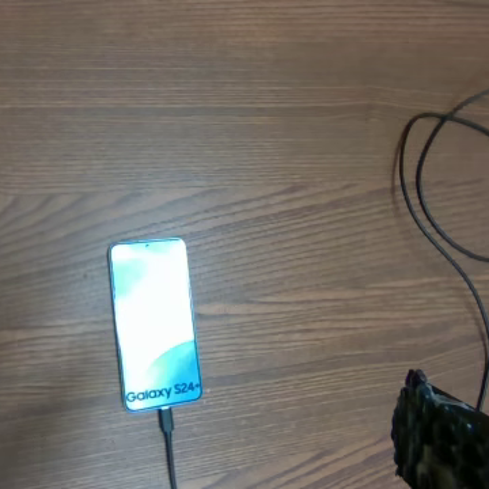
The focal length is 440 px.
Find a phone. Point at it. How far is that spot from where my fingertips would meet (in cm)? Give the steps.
Where the fingertips would meet: pixel (188, 401), depth ~ 9.5 cm
Phone: pixel (151, 284), depth ~ 42.8 cm
Forward = object depth - fingertip depth = 42.8 - 9.5 = 33.3 cm
Right of the fingertips ~ -3.9 cm
Down from the fingertips ~ 0.4 cm
Distance = sqrt(forward**2 + right**2 + down**2) = sqrt(33.3**2 + (-3.9)**2 + 0.4**2) = 33.5 cm
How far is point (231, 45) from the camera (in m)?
0.507
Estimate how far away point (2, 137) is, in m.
0.423
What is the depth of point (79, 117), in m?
0.446
